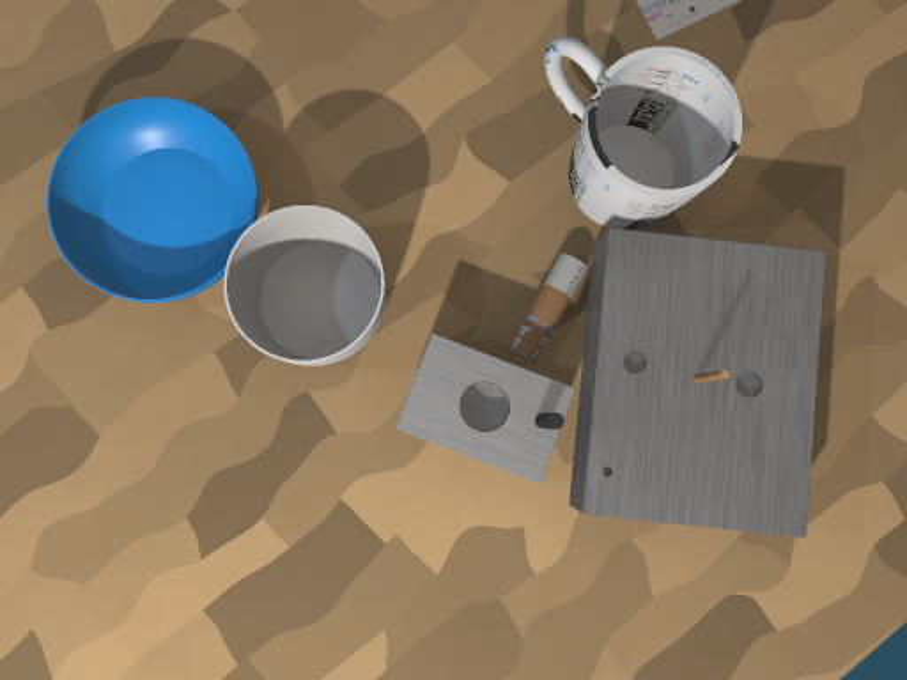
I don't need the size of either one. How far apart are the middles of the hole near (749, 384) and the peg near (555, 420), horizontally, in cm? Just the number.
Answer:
11.2
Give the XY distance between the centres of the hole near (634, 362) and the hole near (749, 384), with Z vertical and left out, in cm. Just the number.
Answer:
6.3
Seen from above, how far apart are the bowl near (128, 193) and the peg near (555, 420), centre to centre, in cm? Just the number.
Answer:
24.8
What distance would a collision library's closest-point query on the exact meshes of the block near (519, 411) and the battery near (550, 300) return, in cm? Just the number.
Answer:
0.7
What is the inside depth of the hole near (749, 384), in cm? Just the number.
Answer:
0.5
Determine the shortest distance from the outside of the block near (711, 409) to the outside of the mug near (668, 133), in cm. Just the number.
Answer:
0.7
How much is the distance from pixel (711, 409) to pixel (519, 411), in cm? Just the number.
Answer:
10.2
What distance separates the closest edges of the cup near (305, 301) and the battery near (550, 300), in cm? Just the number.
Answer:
7.4
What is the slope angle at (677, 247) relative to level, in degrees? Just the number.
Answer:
0
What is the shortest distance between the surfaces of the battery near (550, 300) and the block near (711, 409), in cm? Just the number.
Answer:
0.4
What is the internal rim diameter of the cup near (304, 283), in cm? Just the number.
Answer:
8.0
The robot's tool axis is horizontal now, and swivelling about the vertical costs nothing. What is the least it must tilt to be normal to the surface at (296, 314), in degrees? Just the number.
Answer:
90
